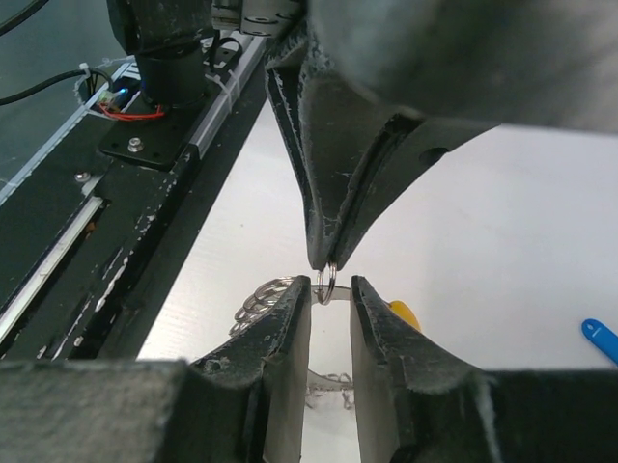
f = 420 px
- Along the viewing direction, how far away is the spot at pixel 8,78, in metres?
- 0.446m
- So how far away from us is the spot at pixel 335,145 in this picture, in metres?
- 0.102m
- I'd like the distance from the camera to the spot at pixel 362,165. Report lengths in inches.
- 4.4in
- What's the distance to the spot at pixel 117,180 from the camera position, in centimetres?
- 37.9cm
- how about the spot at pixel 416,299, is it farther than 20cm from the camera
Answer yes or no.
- yes
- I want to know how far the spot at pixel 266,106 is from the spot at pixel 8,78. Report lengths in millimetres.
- 265mm
